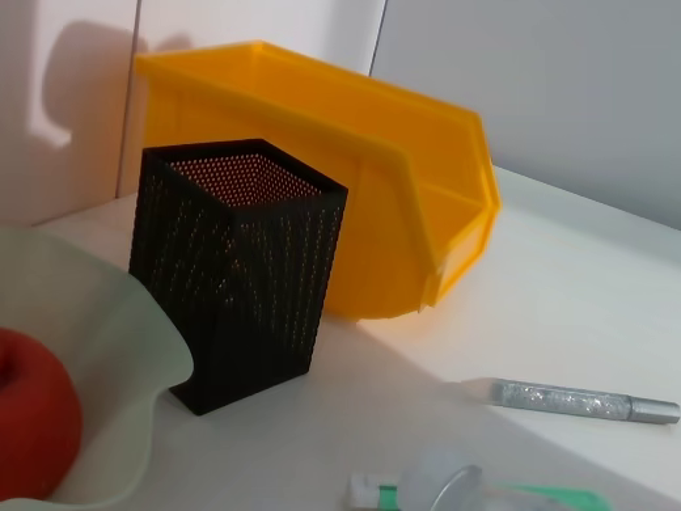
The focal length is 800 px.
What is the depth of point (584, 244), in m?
0.718
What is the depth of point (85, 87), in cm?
50.6
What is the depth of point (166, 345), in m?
0.336
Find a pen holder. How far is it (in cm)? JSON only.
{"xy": [237, 223], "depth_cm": 34.4}
